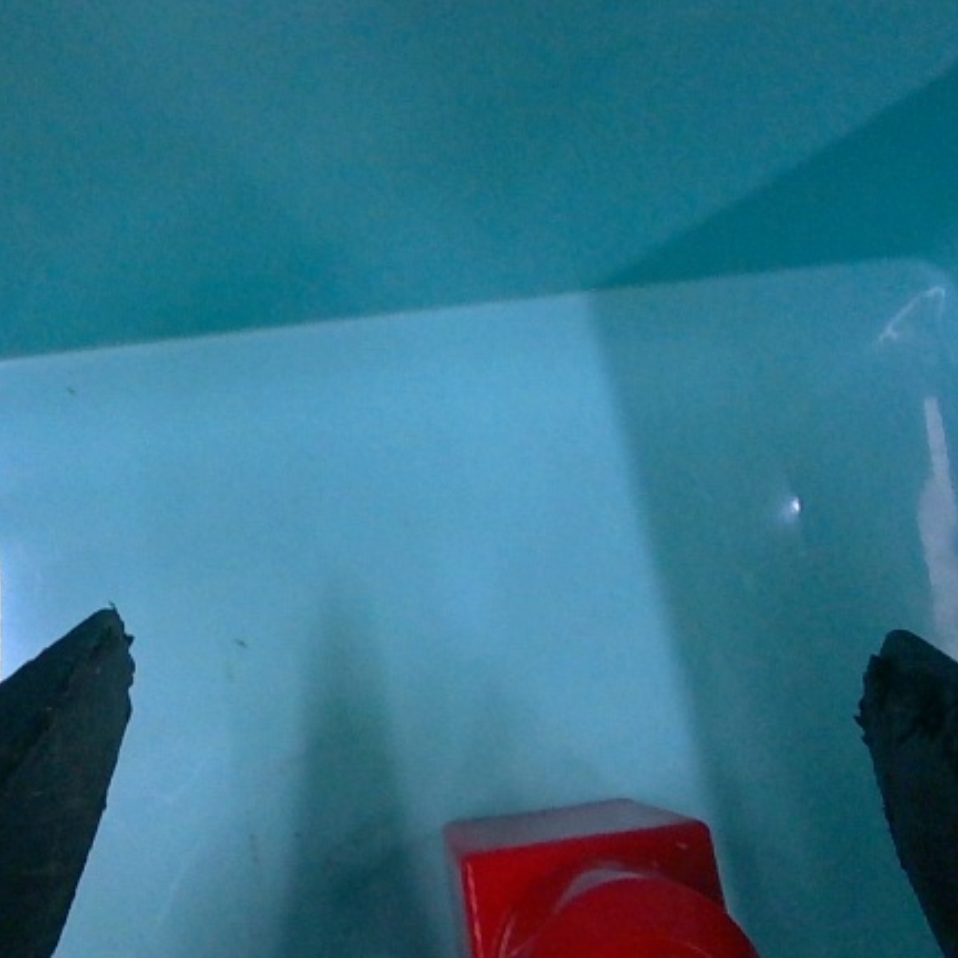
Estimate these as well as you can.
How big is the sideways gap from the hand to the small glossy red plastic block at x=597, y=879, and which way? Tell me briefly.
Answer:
11 mm to the right, approximately.
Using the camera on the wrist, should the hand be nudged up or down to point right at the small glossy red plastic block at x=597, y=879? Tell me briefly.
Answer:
Needs to go down.
